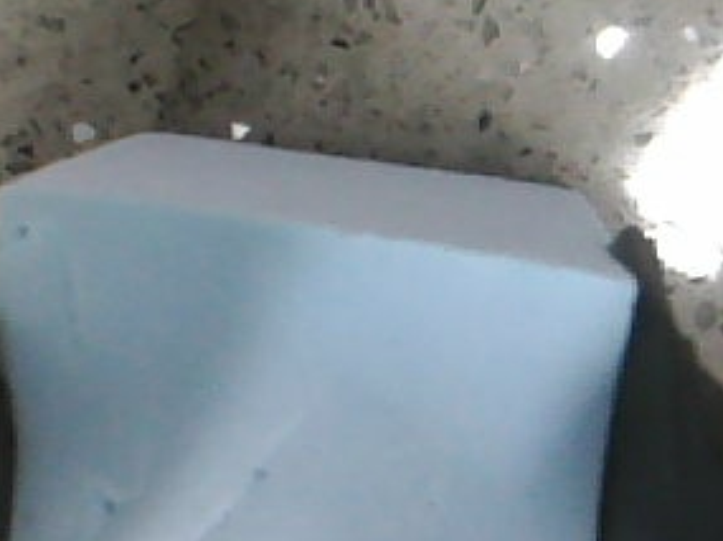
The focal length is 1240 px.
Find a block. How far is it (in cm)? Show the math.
Pixel: (313, 384)
Edges: (22, 459), (595, 509)
Size in the image = √((595 − 22)² + (509 − 459)²) = 575 px
Actual size ≈ 5.0 cm
Distance from the camera = focal length × actual size ÷ size in the image = 1240 × 5.0 ÷ 575 = 10.8 cm
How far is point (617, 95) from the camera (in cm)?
16.5
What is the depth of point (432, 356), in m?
0.107
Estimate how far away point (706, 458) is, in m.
0.091
